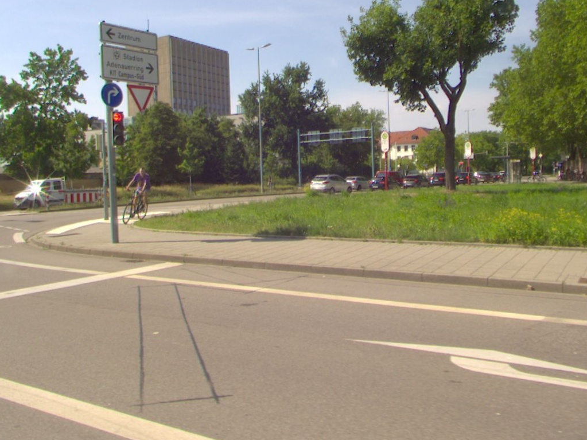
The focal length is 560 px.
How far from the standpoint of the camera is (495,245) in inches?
434

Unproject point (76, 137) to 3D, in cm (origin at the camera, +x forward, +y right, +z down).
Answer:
(5479, -2129, -783)

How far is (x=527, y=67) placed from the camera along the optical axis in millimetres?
47847

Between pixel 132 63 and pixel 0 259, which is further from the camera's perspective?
pixel 132 63

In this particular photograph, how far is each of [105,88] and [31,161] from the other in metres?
42.5

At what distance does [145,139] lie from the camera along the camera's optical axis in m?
70.6

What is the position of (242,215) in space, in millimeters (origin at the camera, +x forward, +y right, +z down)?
(18907, -1710, -155)

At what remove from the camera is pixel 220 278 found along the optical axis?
950 cm

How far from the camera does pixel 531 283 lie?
26.3ft

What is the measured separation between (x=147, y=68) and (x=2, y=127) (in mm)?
46765

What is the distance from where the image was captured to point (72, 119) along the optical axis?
56.8 metres

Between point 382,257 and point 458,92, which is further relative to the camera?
point 458,92

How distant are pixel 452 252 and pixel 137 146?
2343 inches

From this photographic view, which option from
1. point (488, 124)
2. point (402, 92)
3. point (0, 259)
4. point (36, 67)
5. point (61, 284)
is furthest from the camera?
point (488, 124)

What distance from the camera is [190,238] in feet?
46.8

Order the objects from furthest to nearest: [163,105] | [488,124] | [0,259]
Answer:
[163,105], [488,124], [0,259]

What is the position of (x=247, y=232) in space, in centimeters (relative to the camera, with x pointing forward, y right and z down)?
(1443, -119, 30)

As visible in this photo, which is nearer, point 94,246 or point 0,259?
point 0,259

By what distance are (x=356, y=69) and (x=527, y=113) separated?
101 feet

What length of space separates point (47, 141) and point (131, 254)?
4422cm

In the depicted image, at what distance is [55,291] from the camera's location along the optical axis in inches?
334

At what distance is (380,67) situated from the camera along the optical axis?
89.3ft

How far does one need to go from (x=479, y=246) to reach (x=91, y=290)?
286 inches
